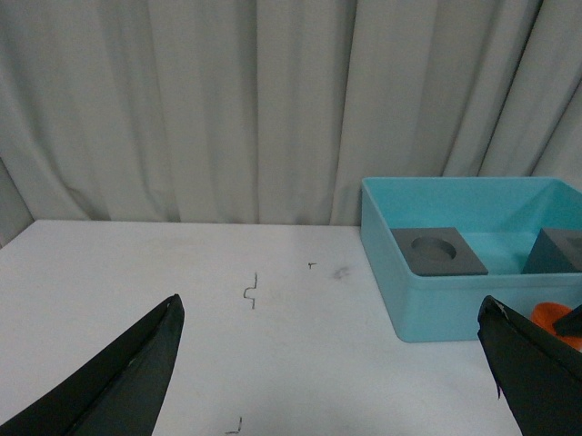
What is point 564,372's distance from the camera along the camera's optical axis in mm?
73

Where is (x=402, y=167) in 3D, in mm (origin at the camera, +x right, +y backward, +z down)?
(169, -548, -84)

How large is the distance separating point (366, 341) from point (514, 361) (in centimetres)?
34.3

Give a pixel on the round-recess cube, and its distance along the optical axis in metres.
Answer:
(438, 251), 0.435 metres

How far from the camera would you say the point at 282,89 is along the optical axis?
0.475 meters

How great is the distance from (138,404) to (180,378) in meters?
0.325

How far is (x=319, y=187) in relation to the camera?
1.885 feet

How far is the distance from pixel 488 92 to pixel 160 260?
51.6cm

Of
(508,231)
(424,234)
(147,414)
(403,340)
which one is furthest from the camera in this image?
(508,231)

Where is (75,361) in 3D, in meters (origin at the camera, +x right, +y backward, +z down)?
(-0.230, -0.386, 0.149)

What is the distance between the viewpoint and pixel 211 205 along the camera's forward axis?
0.595 metres

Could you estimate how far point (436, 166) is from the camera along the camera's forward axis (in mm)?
558

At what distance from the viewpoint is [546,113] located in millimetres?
499

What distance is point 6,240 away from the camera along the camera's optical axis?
570mm

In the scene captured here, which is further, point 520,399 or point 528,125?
point 528,125

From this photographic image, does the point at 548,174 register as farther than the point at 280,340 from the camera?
Yes

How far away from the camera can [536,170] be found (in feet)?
1.847

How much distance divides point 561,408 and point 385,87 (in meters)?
0.458
